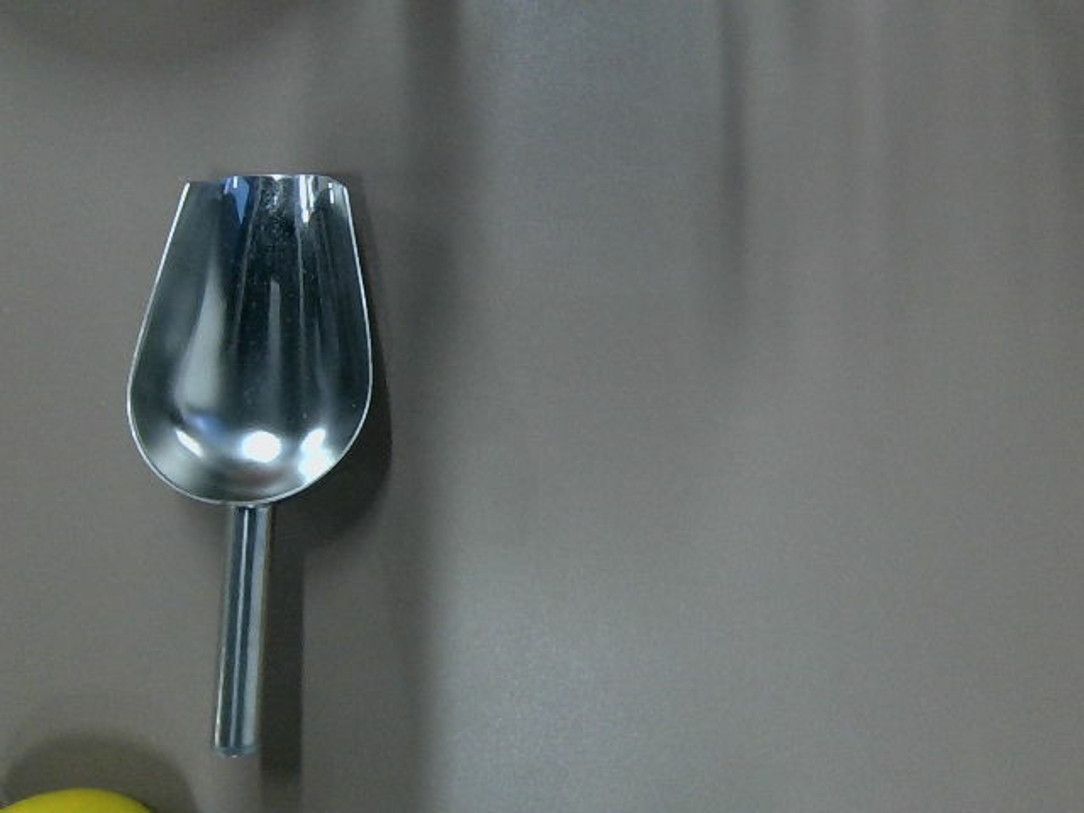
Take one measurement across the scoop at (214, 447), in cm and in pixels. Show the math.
Physical span ~ 7.7 cm
Endpoints: (129, 422), (319, 479)
Apparent span = sqrt((319 - 129)**2 + (479 - 422)**2) = 198 px
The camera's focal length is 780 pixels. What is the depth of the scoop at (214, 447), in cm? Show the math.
Depth = focal length * physical span / apparent span = 780 * 7.7 / 198 = 30.3 cm
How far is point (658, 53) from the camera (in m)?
0.350
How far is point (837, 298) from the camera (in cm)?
35.0
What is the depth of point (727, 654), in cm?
35.2
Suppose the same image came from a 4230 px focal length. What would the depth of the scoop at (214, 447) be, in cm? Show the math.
Depth = focal length * physical span / apparent span = 4230 * 7.7 / 198 = 164.5 cm
